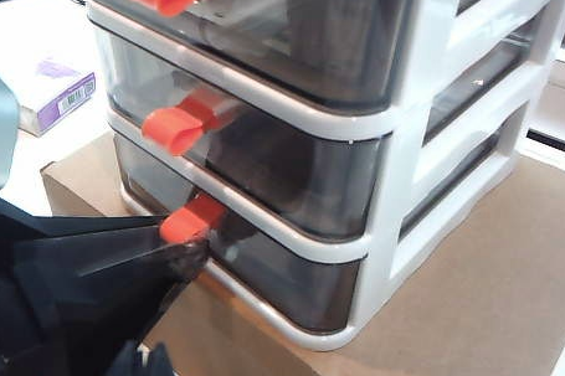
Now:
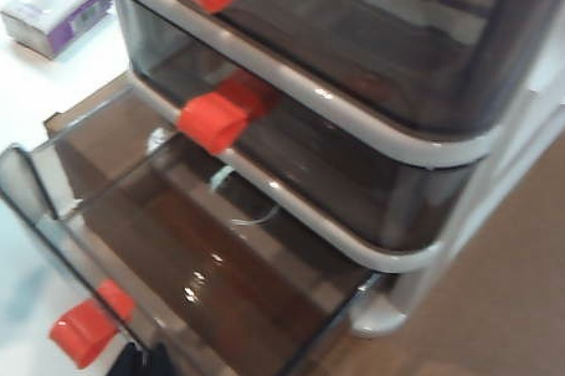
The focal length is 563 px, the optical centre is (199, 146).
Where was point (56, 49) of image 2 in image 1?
[44, 127]
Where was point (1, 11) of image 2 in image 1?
out of view
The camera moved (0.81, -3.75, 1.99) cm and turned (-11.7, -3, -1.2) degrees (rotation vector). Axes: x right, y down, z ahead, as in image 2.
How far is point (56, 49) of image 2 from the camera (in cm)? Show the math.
Match in image 1: (44, 127)
Lens distortion: small
Without the rotation = (44, 127) rotated by (11.7, 3, 1.2) degrees = (73, 7)
Parallax in y = 7 - 49 = -42 px
Pixels from centre = 7 - 146 = -139 px
Depth = (focal length · move down - pixels from centre · move ahead) / parallax = (563 · (-3.75) - (-139) · 1.99) / (-42) = (-2111.25 - (-276.61)) / (-42) = -1834.64 / (-42) = 43.7 cm
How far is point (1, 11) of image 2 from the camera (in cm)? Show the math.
Match in image 1: out of view, so can't triangulate
Depth by eye ≈ 43.2 cm
